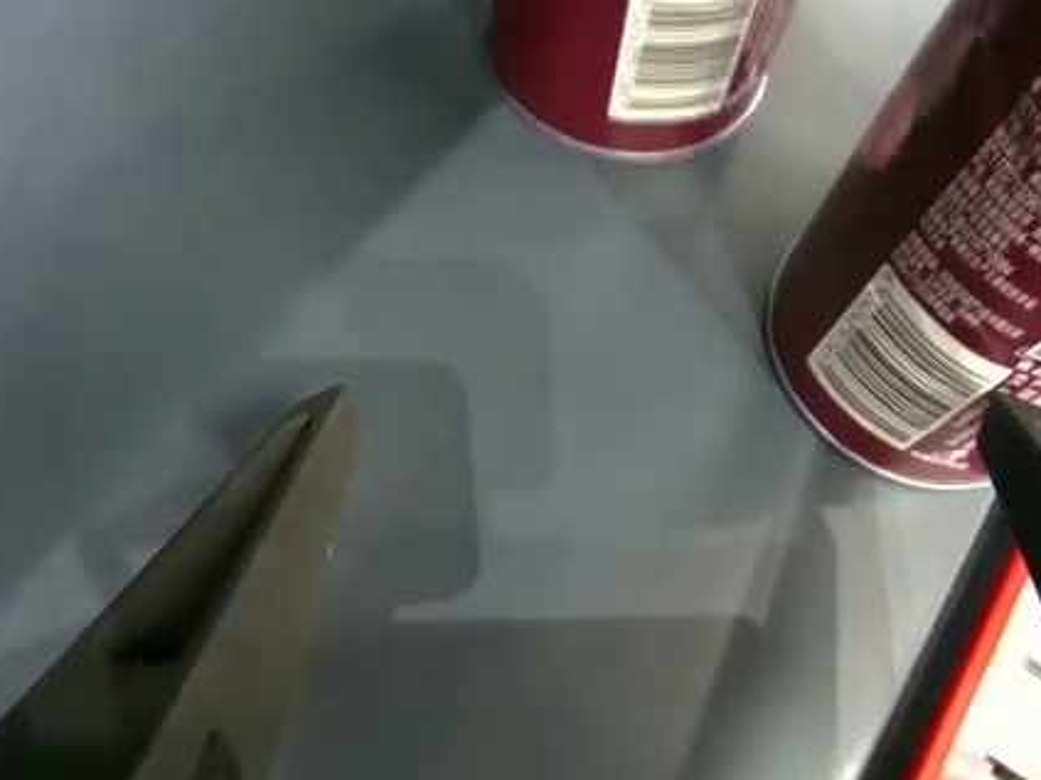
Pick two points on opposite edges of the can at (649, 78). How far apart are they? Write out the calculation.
True size: about 5.6 cm
Opposite edges: (498, 78), (764, 78)
Size in the image = 764 - 498 = 266 px
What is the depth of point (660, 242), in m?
0.166
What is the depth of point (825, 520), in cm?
15.1
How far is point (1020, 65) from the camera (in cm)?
8.9
